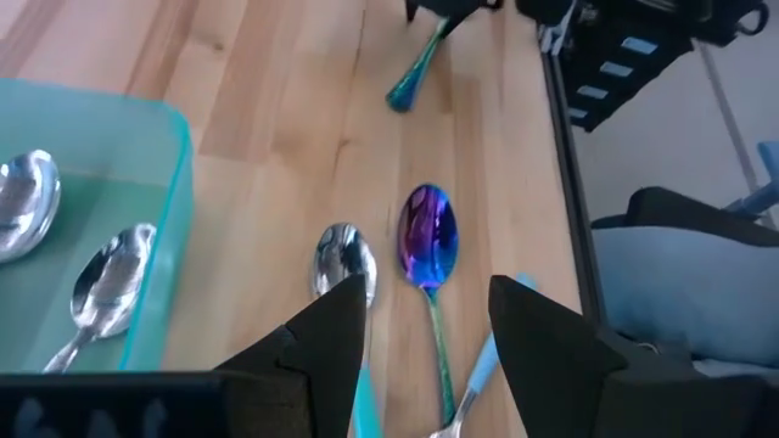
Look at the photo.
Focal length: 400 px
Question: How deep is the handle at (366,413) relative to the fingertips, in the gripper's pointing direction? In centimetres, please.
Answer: About 6.4cm.

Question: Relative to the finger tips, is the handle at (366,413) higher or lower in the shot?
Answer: Lower.

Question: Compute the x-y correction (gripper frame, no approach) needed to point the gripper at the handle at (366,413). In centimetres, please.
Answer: 2.4cm to the left and 11.0cm down.

